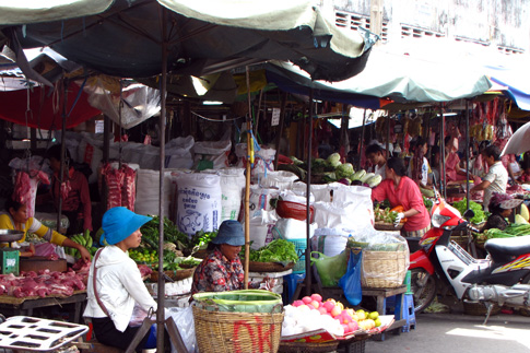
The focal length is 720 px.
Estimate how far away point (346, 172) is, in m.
11.211
